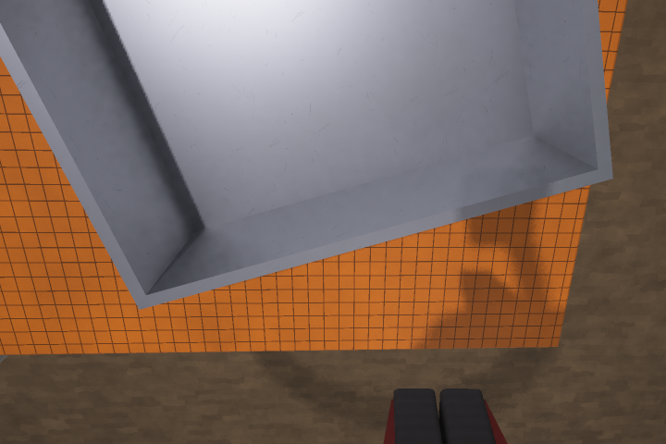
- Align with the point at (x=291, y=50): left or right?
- left
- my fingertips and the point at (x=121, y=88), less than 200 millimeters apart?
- no
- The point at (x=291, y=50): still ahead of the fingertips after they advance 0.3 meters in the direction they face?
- no
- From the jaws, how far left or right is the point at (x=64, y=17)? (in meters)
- 0.153 meters to the left
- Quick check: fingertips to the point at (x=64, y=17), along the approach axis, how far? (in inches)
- approximately 6.3 inches
